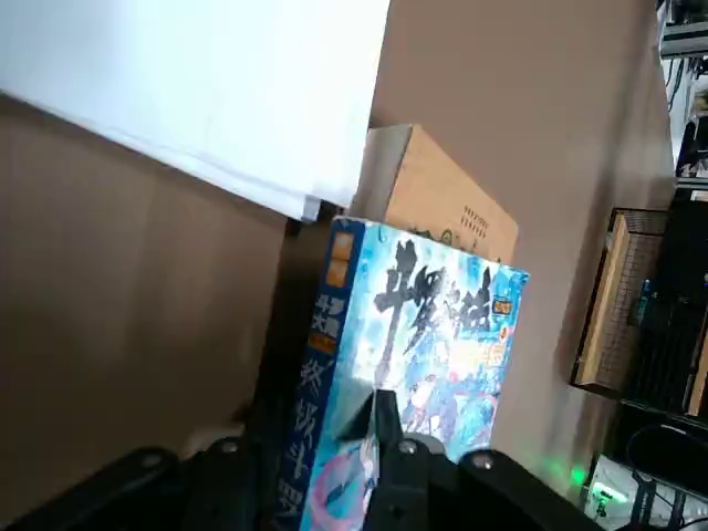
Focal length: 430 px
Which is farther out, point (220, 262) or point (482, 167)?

The more distant is point (482, 167).

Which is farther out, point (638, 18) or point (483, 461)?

The more distant is point (638, 18).

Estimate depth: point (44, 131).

About 98 millimeters.

